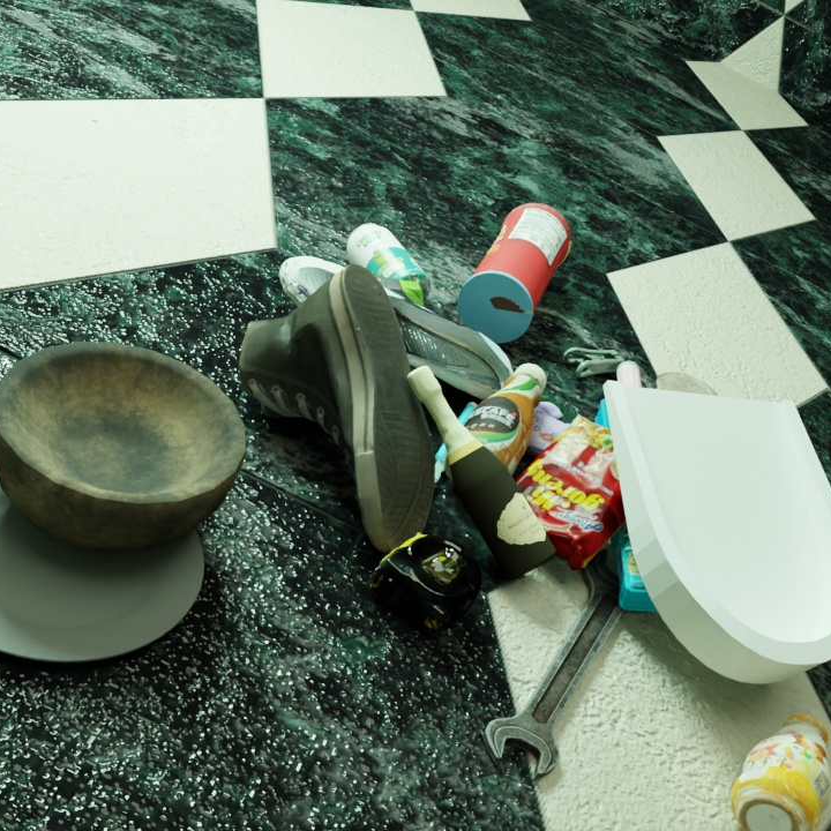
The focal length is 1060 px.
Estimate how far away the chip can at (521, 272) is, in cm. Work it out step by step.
Edge pixels: (553, 207), (482, 333)
Physical span across the line of sight ≈ 16.4 cm
Apparent span = √((553 − 482)² + (333 − 207)²) = 145 px
Depth = focal length × physical span / apparent span = 1060 × 16.4 / 145 = 119.9 cm
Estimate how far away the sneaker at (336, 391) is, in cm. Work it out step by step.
Edge pixels: (293, 309), (423, 528)
Physical span across the line of sight ≈ 20.6 cm
Apparent span = √((423 − 293)² + (528 − 309)²) = 255 px
Depth = focal length × physical span / apparent span = 1060 × 20.6 / 255 = 85.6 cm
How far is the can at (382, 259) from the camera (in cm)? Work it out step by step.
Edge pixels: (349, 234), (428, 288)
Physical span across the line of sight ≈ 10.0 cm
Apparent span = √((428 − 349)² + (288 − 234)²) = 96 px
Depth = focal length × physical span / apparent span = 1060 × 10.0 / 96 = 110.4 cm
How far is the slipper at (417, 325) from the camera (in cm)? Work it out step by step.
Edge pixels: (280, 268), (507, 378)
Physical span across the line of sight ≈ 23.8 cm
Apparent span = √((507 − 280)² + (378 − 268)²) = 252 px
Depth = focal length × physical span / apparent span = 1060 × 23.8 / 252 = 100.1 cm
